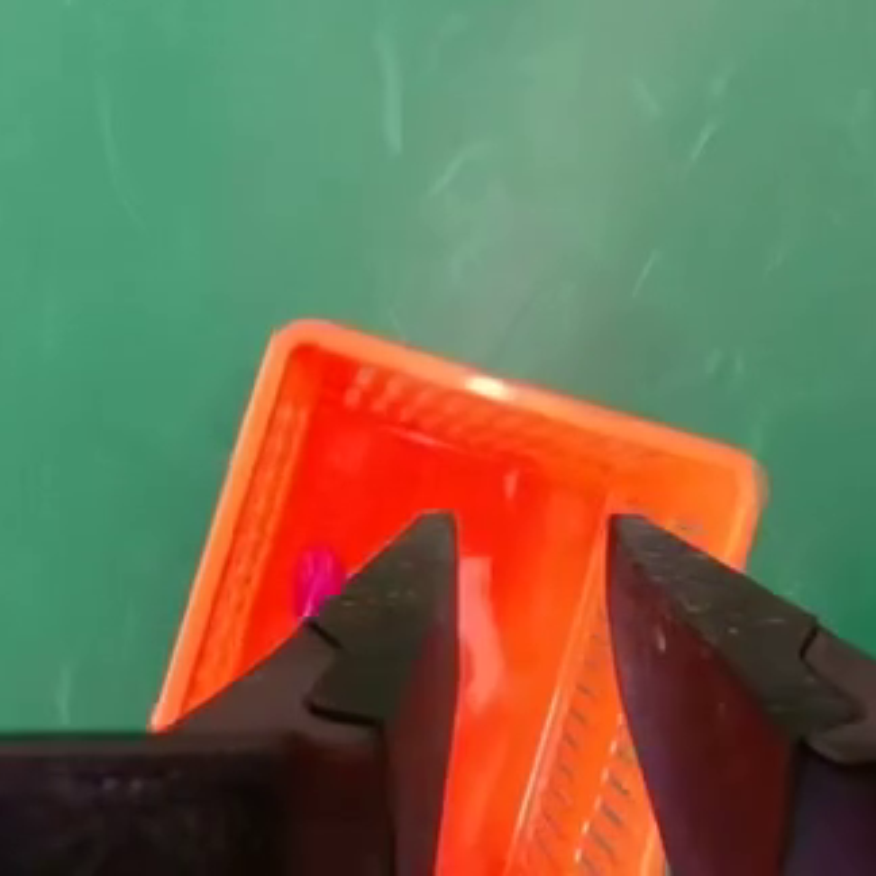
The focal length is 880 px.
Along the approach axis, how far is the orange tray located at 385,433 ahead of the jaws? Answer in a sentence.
Moving straight along its axis, the tool tip reaches the level of the orange tray located at 385,433 after 12.0 centimetres.
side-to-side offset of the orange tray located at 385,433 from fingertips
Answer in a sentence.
In the left-right direction, the orange tray located at 385,433 is displaced from the claw by 2.9 centimetres left.
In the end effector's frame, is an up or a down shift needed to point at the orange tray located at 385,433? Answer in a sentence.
In the end effector's frame, pointing straight at the orange tray located at 385,433 requires the gripper to move down.
